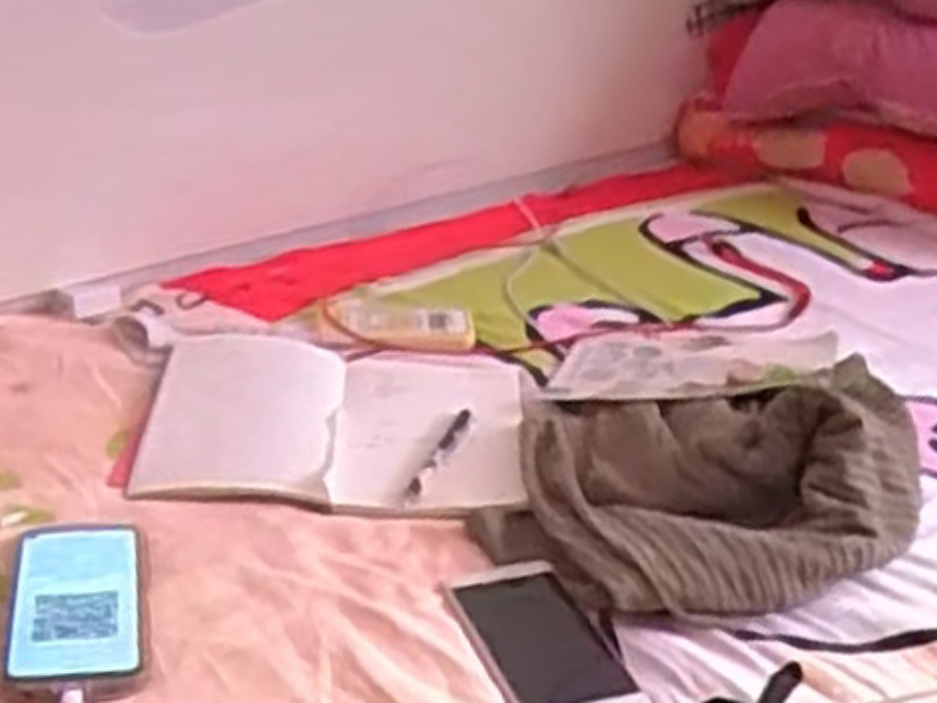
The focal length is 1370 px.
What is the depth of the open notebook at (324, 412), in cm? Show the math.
Opposite edges: (148, 415), (519, 440)
Real size across the view ~ 27.7 cm
Size in the image = sqrt((519 - 148)**2 + (440 - 415)**2) = 372 px
Distance from the camera = focal length * real size / size in the image = 1370 * 27.7 / 372 = 102.0 cm
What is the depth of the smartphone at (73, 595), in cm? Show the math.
Opposite edges: (73, 525), (73, 682)
Real size across the view ~ 9.2 cm
Size in the image = 682 - 525 = 157 px
Distance from the camera = focal length * real size / size in the image = 1370 * 9.2 / 157 = 80.3 cm
